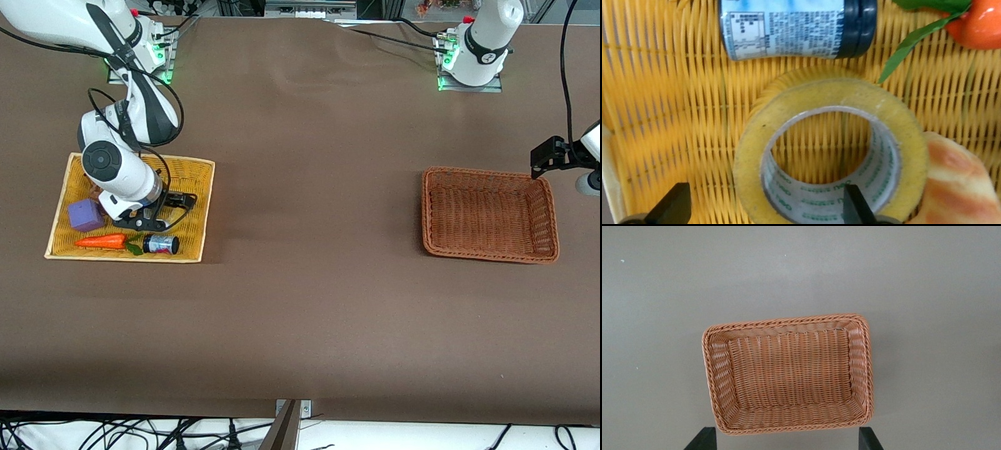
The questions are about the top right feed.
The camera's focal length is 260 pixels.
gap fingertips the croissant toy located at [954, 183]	12.3 cm
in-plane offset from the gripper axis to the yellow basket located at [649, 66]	7.5 cm left; 7.7 cm up
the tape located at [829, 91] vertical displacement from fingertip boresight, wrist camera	6.5 cm up
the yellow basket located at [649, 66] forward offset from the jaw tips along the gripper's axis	0.9 cm
